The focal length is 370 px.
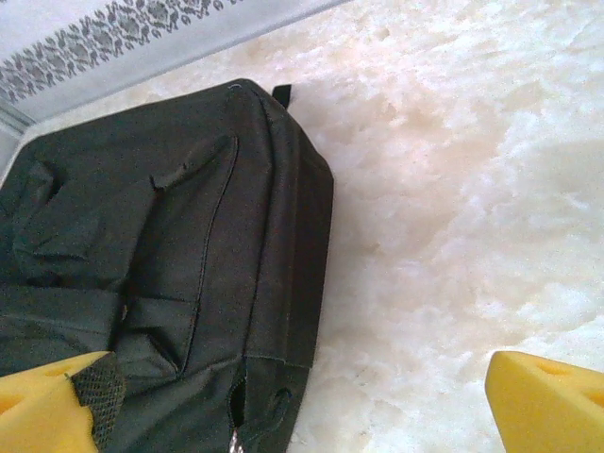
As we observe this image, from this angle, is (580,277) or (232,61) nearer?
(580,277)

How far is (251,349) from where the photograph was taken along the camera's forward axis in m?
0.207

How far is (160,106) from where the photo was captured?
0.331 meters

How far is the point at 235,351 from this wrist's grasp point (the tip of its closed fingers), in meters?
0.125

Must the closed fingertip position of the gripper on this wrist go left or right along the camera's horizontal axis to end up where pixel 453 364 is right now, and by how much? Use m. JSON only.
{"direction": "right", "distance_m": 0.100}

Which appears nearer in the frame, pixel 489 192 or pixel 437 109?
pixel 489 192

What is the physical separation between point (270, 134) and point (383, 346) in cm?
17.5

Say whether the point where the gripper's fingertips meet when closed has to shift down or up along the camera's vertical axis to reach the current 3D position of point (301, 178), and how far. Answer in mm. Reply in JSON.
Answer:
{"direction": "up", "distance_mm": 73}

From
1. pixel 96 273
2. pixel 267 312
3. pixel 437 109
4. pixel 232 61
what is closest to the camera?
pixel 267 312

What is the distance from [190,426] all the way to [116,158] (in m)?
0.221

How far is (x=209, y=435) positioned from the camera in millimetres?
210

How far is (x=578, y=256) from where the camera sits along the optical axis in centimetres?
24.0

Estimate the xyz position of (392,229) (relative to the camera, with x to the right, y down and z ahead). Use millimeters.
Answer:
(74, -1, 306)

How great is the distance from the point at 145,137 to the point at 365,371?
0.260m

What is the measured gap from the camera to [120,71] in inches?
25.15

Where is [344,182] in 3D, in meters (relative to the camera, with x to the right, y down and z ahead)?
(0.040, -0.045, 0.347)

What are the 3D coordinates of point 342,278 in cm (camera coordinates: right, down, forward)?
(3.3, 4.0, 30.6)

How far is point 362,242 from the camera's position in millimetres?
312

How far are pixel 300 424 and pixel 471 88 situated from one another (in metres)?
0.316

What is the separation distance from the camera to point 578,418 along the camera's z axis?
0.064 metres

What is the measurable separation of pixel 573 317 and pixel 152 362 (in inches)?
10.14

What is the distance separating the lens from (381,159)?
1.116ft

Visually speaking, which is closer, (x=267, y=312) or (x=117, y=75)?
(x=267, y=312)

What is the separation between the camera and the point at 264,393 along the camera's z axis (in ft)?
0.655

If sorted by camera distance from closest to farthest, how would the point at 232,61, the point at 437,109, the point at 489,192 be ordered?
the point at 489,192, the point at 437,109, the point at 232,61

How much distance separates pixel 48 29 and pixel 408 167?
615mm

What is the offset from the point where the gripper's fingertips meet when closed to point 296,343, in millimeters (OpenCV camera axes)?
(-4, 38, 150)
